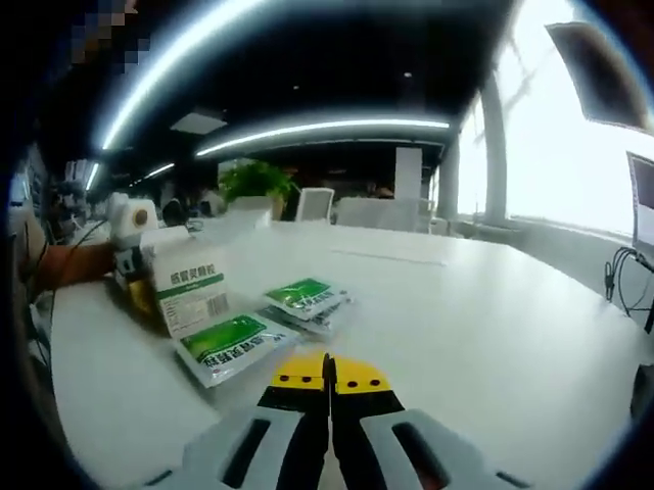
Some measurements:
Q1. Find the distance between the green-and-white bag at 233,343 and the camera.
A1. 13.2 centimeters.

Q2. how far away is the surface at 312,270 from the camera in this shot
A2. 37.7 centimeters.

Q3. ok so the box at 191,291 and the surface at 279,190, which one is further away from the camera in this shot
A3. The surface at 279,190.

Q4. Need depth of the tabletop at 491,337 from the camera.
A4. 16.6 centimeters.

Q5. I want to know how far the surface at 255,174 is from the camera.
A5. 82.1 centimeters.

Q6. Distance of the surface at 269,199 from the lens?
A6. 24.2 centimeters.

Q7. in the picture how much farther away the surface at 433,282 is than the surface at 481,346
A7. 17.7 centimeters.

